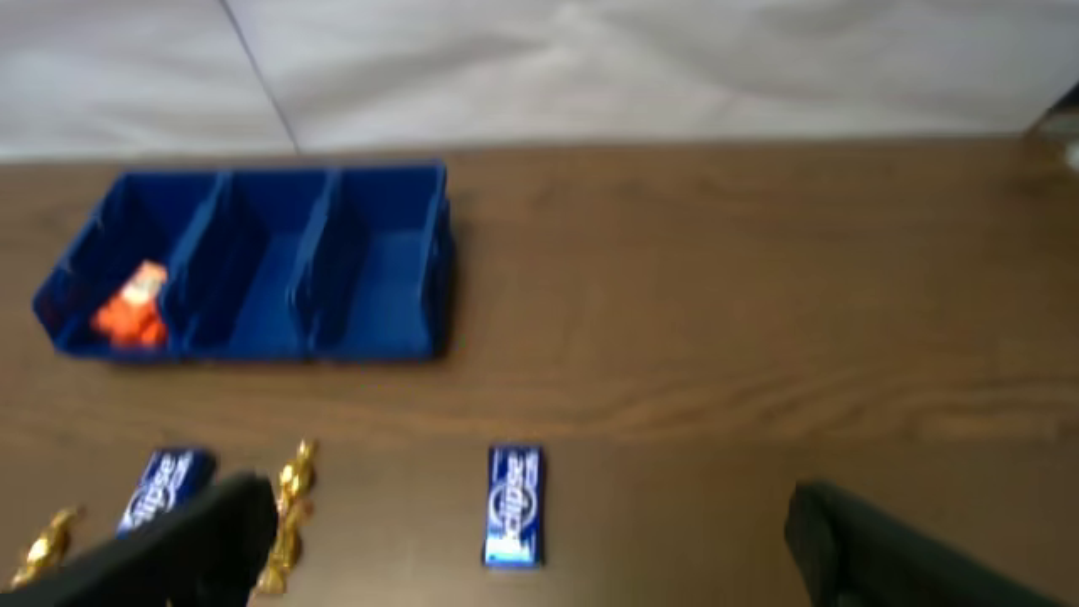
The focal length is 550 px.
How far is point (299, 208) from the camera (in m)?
0.513
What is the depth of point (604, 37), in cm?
50.4
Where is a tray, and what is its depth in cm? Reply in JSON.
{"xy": [305, 252], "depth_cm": 42.0}
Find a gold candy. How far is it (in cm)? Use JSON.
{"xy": [46, 550], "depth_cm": 36.6}
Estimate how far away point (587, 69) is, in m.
0.530
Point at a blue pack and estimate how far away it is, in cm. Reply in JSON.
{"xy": [515, 481], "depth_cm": 36.6}
